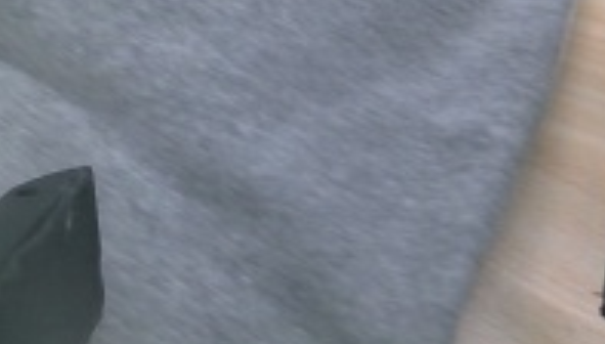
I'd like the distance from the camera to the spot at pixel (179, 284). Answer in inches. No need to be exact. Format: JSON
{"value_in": 5}

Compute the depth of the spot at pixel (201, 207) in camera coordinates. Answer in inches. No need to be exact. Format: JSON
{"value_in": 5}

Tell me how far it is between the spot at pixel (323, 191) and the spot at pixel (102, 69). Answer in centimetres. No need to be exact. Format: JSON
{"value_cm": 6}

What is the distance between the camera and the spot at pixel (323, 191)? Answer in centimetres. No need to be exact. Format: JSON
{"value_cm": 14}

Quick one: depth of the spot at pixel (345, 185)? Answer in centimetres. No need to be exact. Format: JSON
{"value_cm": 14}

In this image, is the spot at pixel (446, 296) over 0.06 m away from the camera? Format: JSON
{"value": true}

